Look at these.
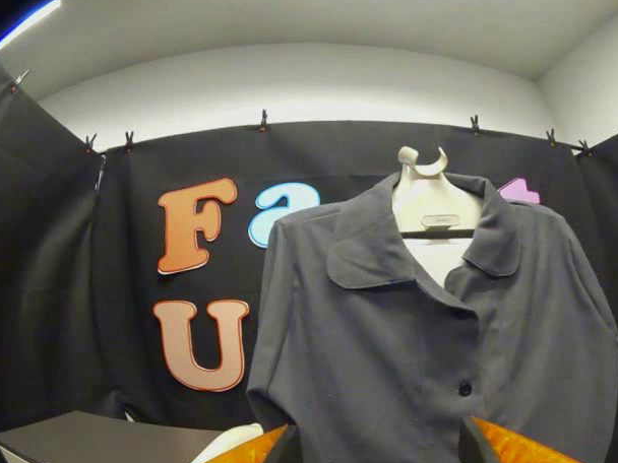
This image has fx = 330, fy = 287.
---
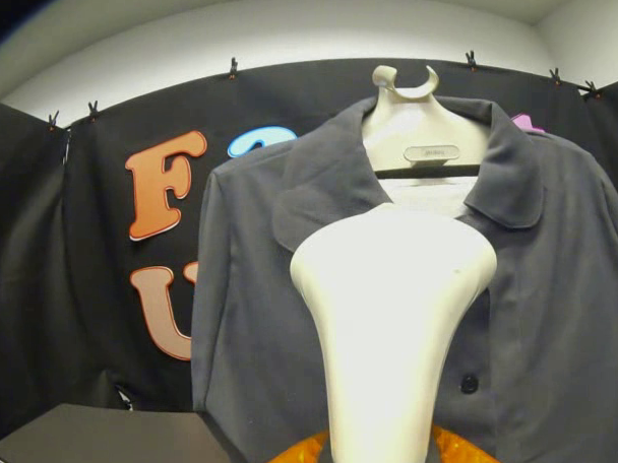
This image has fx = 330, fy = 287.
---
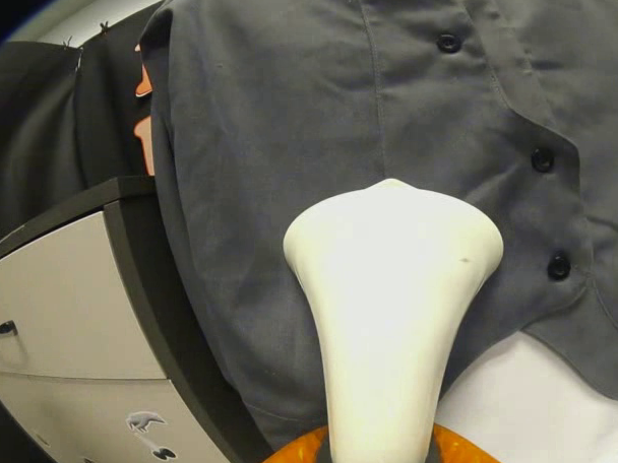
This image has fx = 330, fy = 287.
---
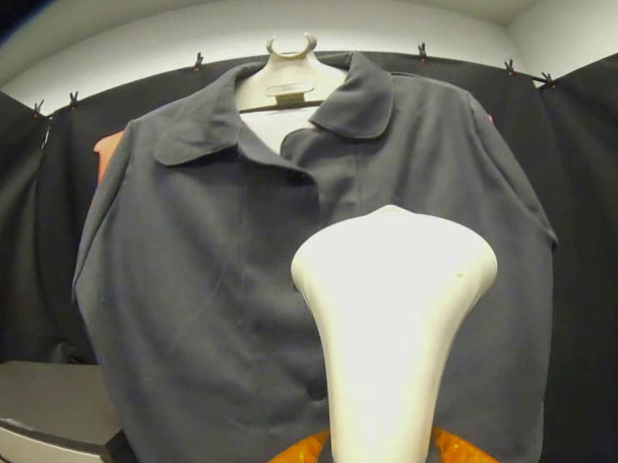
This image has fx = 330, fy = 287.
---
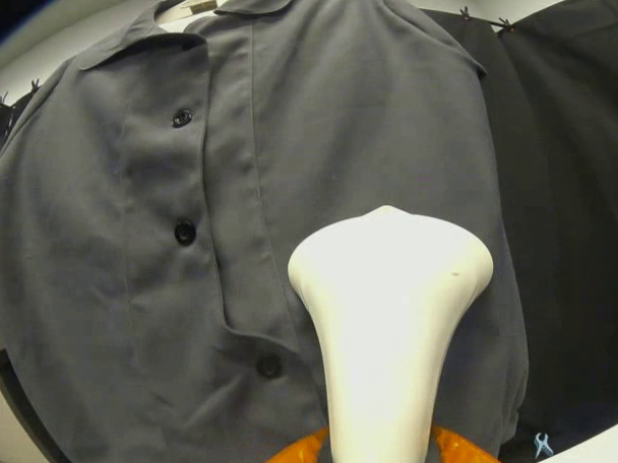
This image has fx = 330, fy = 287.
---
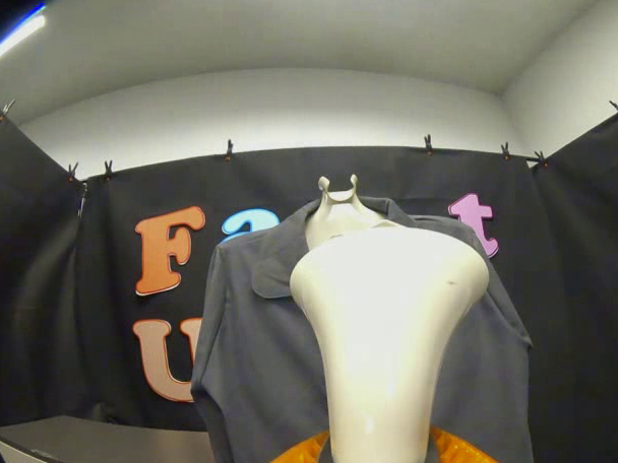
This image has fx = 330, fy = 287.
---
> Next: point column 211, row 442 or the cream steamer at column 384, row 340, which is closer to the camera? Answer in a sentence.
The nearer one is the cream steamer at column 384, row 340.
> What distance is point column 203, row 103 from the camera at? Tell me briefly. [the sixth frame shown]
It's about 230.3 cm away.
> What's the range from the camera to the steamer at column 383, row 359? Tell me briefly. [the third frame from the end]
Depth: 11.2 cm.
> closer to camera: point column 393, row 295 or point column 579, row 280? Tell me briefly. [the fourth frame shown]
Point column 393, row 295 is nearer the lens.
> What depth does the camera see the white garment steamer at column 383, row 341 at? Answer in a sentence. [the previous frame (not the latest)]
The white garment steamer at column 383, row 341 sits about 11.7 cm away.
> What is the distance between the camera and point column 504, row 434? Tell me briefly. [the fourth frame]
19.8 cm or so.
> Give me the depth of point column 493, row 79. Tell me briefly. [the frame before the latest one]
Its depth is about 95.8 cm.
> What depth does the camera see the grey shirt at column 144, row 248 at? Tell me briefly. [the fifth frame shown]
I'd say 20.4 cm.
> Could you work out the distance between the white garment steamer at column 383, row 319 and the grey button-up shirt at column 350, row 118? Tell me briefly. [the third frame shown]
Somewhere around 13.5 cm.
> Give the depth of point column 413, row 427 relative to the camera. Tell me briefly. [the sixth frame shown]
Close to 9.5 cm.
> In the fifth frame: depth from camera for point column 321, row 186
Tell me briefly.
The camera is 21.2 cm from point column 321, row 186.
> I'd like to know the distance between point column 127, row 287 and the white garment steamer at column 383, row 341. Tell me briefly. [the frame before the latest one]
Just about 17.3 cm.
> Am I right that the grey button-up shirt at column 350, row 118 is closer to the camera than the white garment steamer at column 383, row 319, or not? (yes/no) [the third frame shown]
No
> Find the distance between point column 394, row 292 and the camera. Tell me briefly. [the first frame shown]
Around 33.5 cm.
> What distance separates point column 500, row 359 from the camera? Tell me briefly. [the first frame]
I'd say 28.9 cm.
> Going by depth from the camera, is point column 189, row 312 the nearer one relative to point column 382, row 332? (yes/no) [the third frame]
No
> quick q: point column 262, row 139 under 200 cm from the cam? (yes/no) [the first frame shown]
Yes
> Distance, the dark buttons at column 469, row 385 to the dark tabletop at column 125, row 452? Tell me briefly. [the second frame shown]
Straight line: 53.2 cm.
